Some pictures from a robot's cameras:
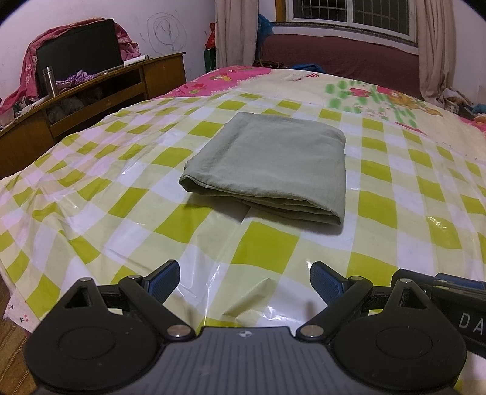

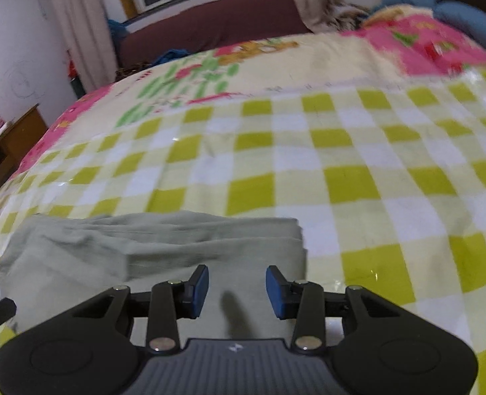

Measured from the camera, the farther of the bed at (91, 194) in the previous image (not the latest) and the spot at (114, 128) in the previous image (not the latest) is the spot at (114, 128) in the previous image (not the latest).
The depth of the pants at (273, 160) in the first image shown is 28.3cm.
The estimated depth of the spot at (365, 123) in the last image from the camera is 33.5cm.
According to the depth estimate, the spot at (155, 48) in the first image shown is 147.2cm from the camera.
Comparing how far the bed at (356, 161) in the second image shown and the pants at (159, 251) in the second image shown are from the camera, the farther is the bed.
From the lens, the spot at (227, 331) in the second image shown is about 14.1cm away.
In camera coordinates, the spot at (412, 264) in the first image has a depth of 18.9cm.
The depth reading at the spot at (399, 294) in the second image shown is 14.7cm.
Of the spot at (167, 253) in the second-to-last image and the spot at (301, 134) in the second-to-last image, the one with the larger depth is the spot at (301, 134) in the second-to-last image.
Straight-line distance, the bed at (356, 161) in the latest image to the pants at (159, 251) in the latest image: 23.4cm.
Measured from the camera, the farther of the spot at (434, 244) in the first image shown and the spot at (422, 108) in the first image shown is the spot at (422, 108) in the first image shown.
